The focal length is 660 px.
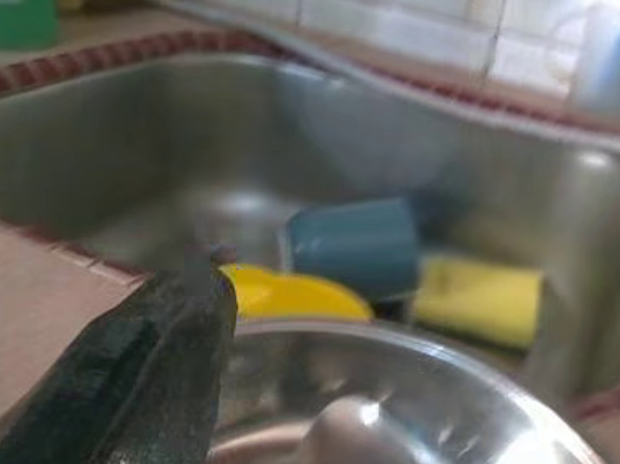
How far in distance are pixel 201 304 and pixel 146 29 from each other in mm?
506

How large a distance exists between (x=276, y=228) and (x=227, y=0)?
0.235 m

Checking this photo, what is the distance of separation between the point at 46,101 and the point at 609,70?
1.254 ft

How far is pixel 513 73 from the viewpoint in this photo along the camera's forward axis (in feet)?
1.773

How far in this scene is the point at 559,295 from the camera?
482mm

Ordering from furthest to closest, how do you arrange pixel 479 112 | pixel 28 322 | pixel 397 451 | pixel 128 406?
pixel 479 112 > pixel 28 322 > pixel 397 451 > pixel 128 406

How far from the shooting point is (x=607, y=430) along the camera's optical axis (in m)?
0.192

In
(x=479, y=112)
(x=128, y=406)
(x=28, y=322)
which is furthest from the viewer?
(x=479, y=112)

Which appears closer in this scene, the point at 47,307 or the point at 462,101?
the point at 47,307

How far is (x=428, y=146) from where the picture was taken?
509 mm

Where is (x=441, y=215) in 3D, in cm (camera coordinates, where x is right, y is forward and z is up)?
(10.7, 52.7, 1.3)

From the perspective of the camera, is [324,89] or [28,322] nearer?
[28,322]

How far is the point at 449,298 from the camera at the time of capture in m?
0.483

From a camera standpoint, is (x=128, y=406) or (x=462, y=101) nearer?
(x=128, y=406)

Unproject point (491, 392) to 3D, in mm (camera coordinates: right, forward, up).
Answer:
(49, 173, -44)

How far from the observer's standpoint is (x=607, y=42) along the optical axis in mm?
442

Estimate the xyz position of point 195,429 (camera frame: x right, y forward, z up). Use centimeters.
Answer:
(-1.5, 8.5, -2.5)

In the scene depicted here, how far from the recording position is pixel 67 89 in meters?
0.464

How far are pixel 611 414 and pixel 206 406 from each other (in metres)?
0.159

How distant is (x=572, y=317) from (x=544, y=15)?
0.797 ft

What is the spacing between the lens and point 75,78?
470mm

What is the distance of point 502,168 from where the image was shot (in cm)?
48.3
